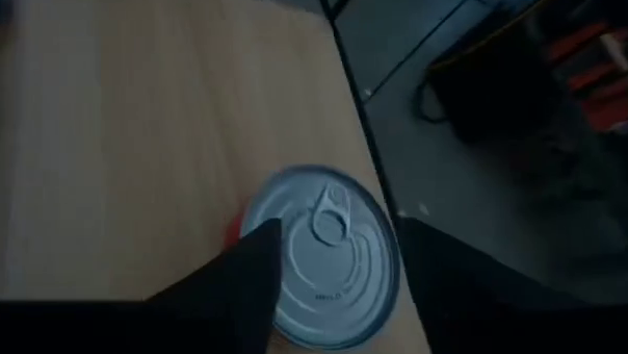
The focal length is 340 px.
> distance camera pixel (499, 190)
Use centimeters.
~179cm
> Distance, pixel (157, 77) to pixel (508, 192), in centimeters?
~201cm
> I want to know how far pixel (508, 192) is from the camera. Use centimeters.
~183cm
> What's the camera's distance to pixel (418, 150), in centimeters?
~158cm
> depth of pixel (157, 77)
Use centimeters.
~18cm
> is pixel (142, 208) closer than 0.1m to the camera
No
